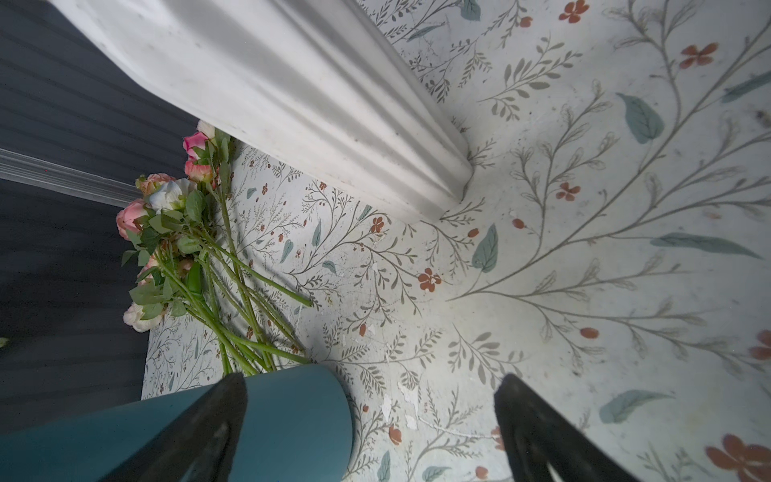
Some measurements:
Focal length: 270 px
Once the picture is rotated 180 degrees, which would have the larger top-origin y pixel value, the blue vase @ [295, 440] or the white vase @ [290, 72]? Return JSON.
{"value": "the white vase"}
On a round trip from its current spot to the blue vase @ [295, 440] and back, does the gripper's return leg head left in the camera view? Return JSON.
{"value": "no"}
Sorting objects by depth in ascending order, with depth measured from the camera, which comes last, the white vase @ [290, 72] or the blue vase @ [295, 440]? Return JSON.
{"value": "the blue vase"}
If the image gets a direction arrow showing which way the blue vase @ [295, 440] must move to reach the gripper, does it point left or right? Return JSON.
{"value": "right"}
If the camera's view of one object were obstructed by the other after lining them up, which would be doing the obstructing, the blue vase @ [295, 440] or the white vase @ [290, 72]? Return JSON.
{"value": "the white vase"}
